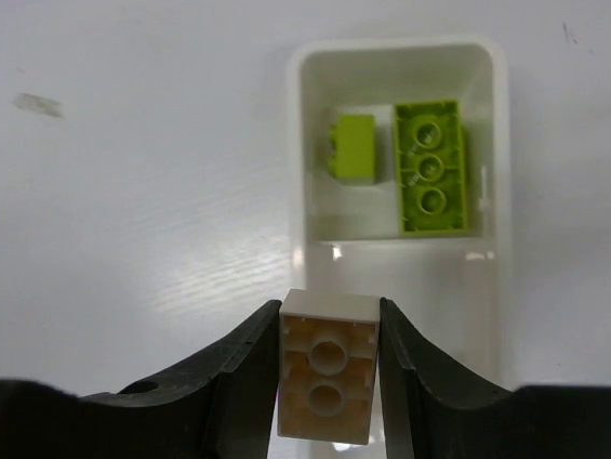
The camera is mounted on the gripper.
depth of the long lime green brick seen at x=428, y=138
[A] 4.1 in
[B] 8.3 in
[B]
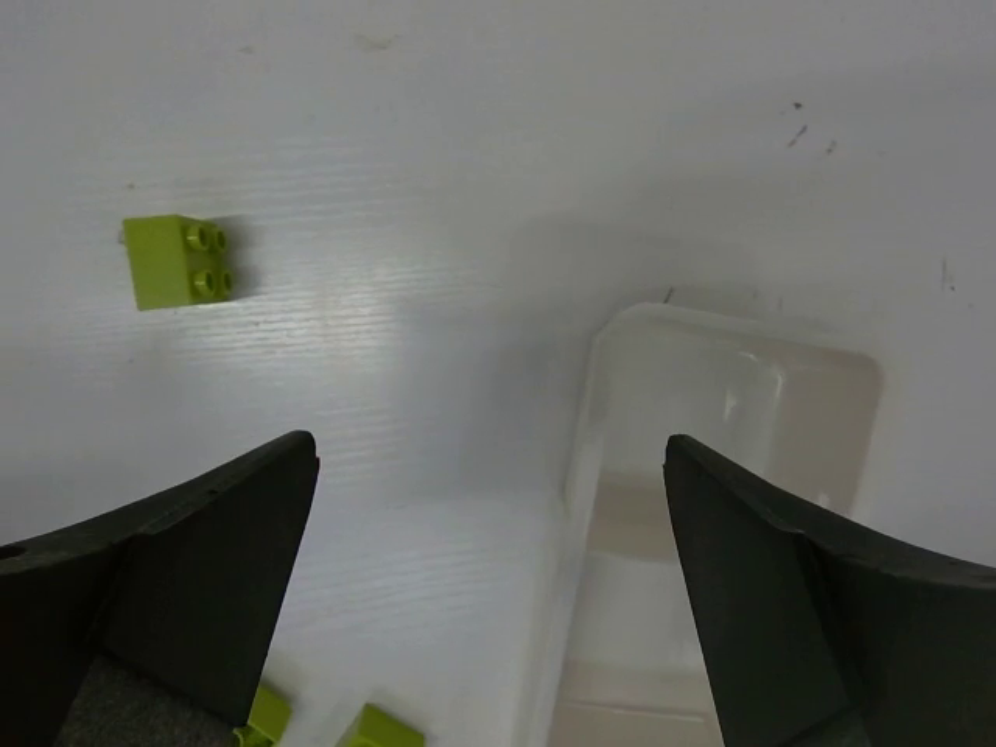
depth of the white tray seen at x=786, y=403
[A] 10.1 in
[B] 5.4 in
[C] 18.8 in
[A]
